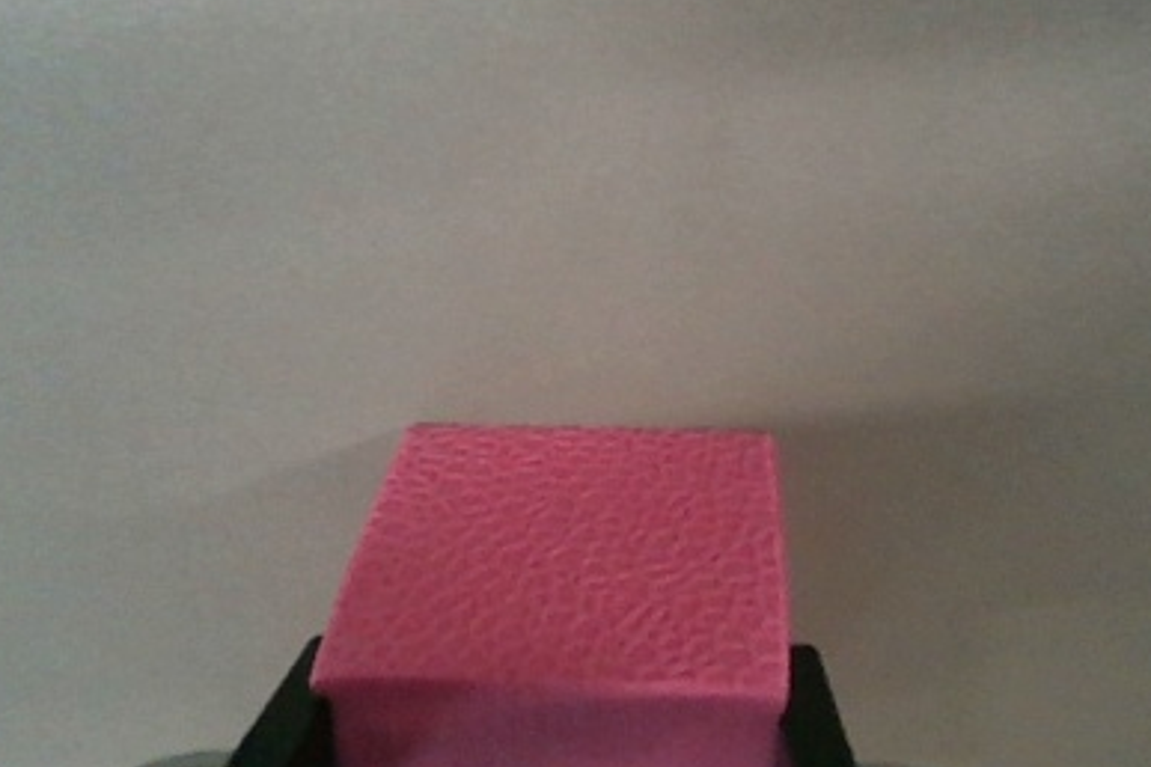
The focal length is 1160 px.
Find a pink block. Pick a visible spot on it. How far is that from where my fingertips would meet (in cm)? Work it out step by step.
Where the fingertips would meet: pixel (561, 733), depth ≈ 16.4 cm
Pink block: pixel (554, 664), depth ≈ 13.9 cm
Forward = object depth - fingertip depth = 13.9 - 16.4 = -2.5 cm
Right of the fingertips ≈ 0.1 cm
Down from the fingertips ≈ -1.8 cm
Straight-line distance = √(forward² + right² + down²) = √((-2.5)² + 0.1² + (-1.8)²) = 3.1 cm
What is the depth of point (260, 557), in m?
0.201
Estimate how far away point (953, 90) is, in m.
0.165
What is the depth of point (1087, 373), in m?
0.180
